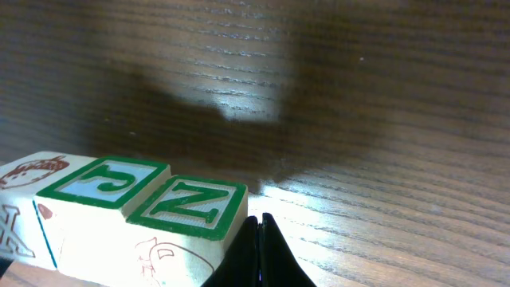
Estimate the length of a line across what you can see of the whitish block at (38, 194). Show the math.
Physical size: about 4.2 cm
Edges: (21, 262), (50, 151)
Apparent size = sqrt((50 - 21)^2 + (262 - 151)^2) = 115 px
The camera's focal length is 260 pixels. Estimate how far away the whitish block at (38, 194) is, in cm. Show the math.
Distance = focal length * physical size / apparent size = 260 * 4.2 / 115 = 9.5 cm
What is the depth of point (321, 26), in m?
0.087
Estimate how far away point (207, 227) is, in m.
0.075
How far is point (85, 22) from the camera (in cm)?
10.2
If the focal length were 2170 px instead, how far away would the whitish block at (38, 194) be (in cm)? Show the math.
Distance = focal length * physical size / apparent size = 2170 * 4.2 / 115 = 79.3 cm
